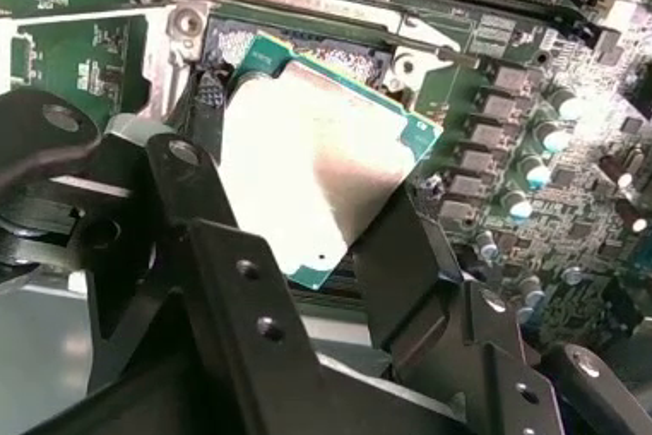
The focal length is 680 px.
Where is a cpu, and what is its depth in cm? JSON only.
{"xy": [310, 156], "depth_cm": 14.8}
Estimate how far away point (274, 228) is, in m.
0.154
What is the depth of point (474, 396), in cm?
9.7
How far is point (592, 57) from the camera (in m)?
0.220
